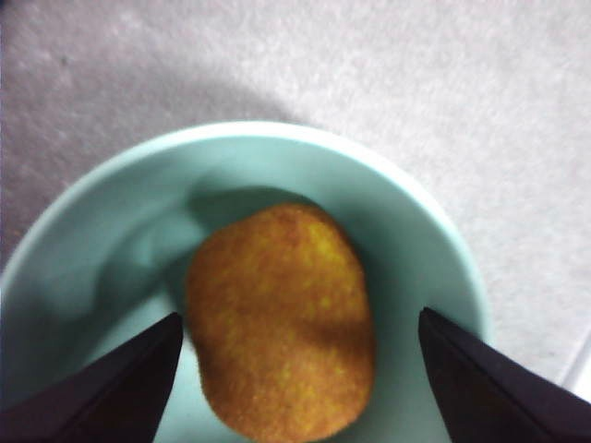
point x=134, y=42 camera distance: 14.4 centimeters
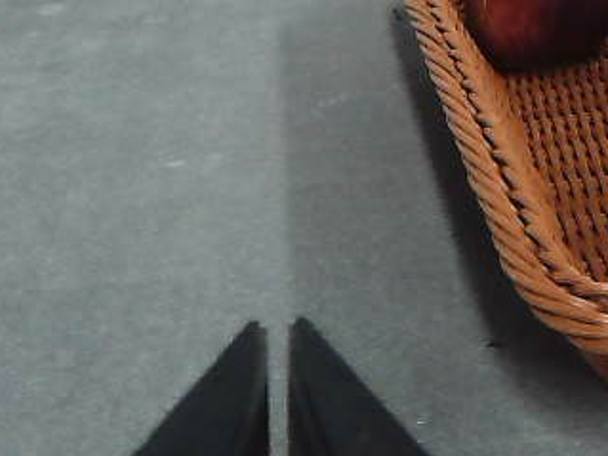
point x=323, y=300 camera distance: 30.1 centimeters
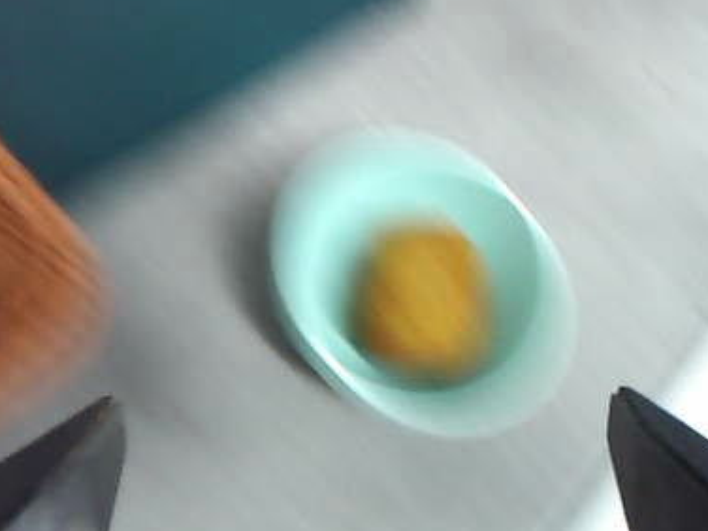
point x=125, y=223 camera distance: 36.9 centimeters
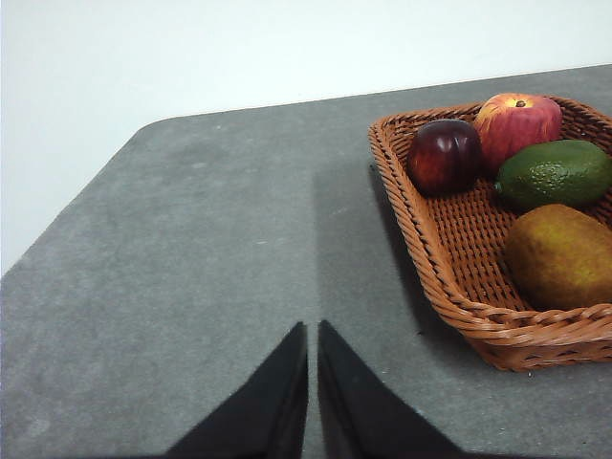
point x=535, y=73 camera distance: 70.2 centimeters
